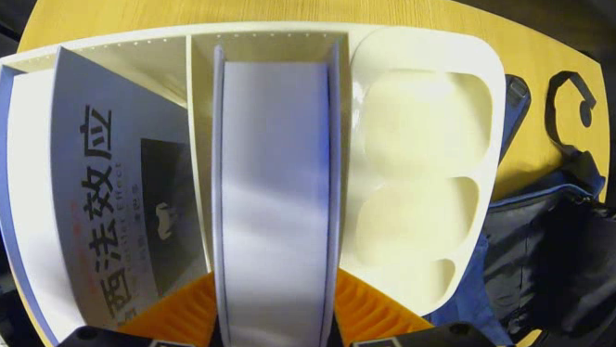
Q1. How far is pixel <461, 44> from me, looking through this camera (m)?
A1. It's 0.111 m away.

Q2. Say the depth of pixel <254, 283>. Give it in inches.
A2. 3.7 in or so.

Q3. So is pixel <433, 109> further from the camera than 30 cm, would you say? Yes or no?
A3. no

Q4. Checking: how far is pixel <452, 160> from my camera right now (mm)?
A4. 134 mm from the camera.

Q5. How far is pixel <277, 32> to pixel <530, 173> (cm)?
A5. Best guess: 38.0 cm.

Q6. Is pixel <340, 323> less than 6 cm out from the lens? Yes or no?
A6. no

